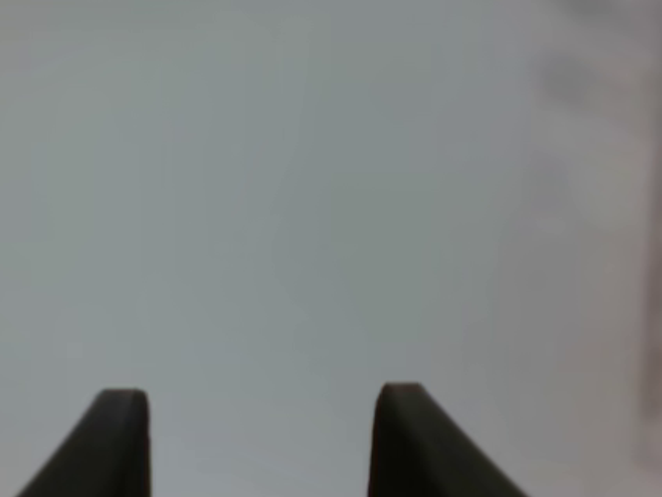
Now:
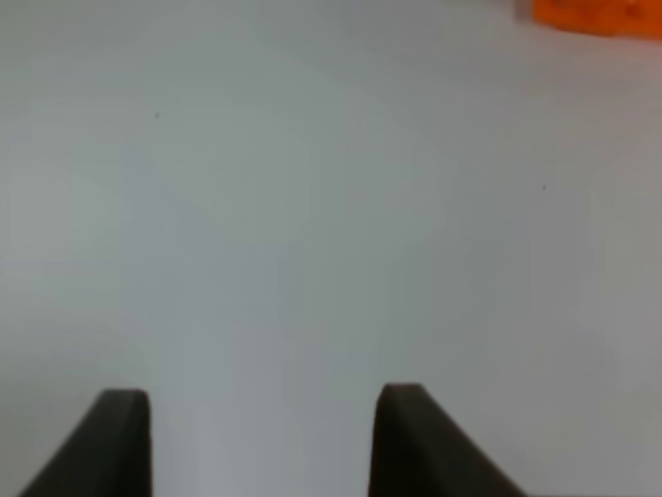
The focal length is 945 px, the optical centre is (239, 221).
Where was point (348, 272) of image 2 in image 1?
out of view
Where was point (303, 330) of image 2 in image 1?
out of view
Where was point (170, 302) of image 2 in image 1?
out of view
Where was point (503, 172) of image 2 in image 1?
out of view
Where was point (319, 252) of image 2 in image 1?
out of view
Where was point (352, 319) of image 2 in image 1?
out of view
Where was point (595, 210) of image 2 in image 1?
out of view
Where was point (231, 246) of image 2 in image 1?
out of view
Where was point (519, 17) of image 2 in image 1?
out of view
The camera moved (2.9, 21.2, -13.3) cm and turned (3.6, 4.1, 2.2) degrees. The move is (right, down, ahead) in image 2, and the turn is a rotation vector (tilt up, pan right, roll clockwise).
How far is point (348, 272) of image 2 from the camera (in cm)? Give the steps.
Match in image 1: out of view, so can't triangulate
Depth by eye ~ 40.5 cm
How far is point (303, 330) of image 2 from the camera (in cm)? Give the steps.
Match in image 1: out of view, so can't triangulate
Depth by eye ~ 39.3 cm
